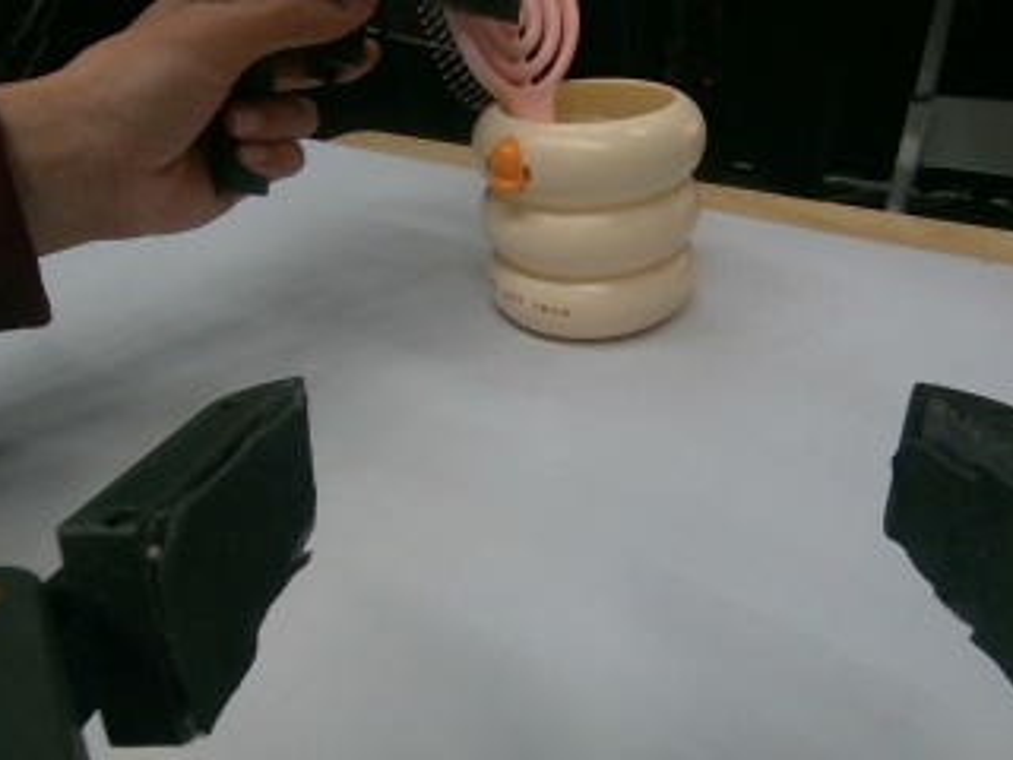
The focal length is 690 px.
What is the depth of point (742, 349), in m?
0.311
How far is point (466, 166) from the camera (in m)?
0.576
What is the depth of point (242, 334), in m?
0.355
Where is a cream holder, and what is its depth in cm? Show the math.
Location: (590, 210)
Edges: (482, 209), (698, 209)
Size in pixels = 698 - 482 = 216 px
Real size ≈ 9.6 cm
Distance from the camera = focal length · real size / size in pixels = 690 · 9.6 / 216 = 30.7 cm
